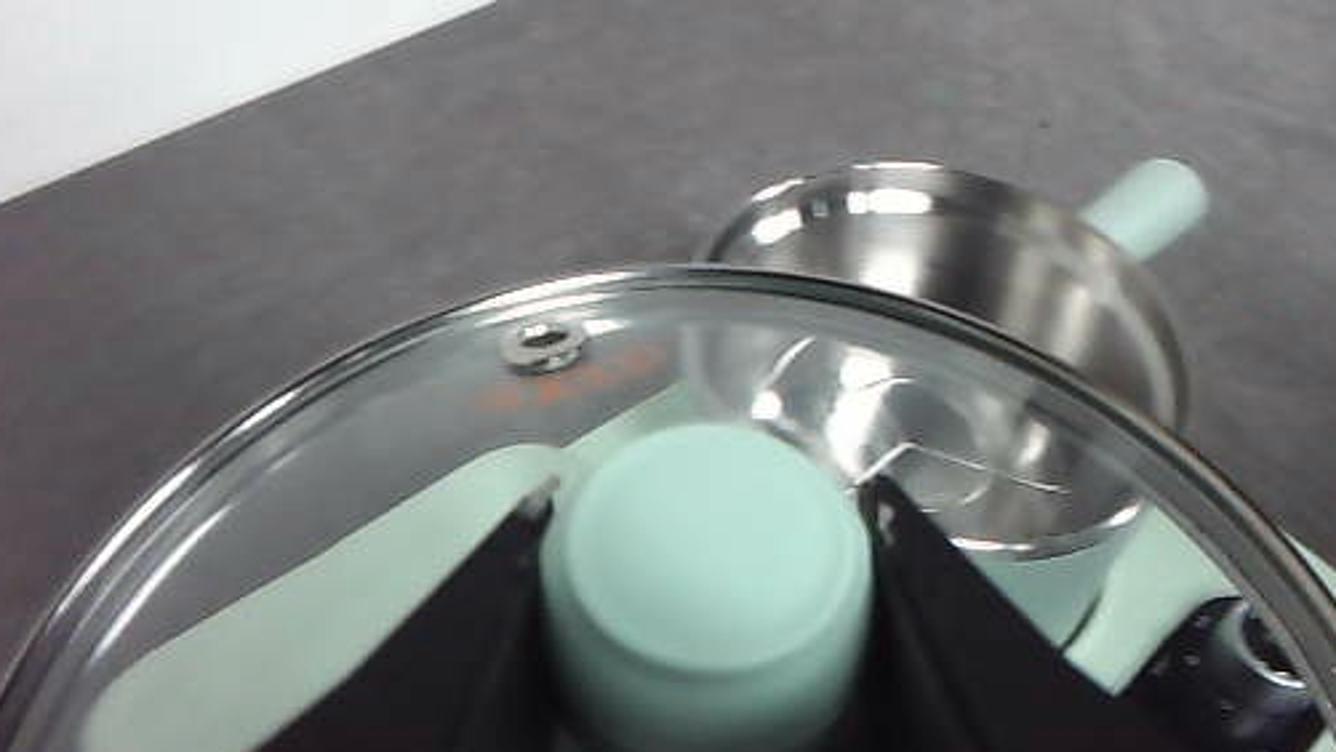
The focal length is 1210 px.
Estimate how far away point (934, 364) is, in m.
0.183
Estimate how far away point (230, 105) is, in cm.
65.7
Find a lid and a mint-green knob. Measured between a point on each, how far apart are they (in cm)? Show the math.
Lid: pixel (270, 561), depth ~ 16.0 cm
Mint-green knob: pixel (708, 556), depth ~ 10.7 cm
Offset in the image plane ~ 5.9 cm
Depth offset = 16.0 - 10.7 = 5.3 cm
Distance = sqrt(offset in the image plane**2 + depth offset**2) = sqrt(5.9**2 + 5.3**2) = 7.9 cm
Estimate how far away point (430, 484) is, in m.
0.172
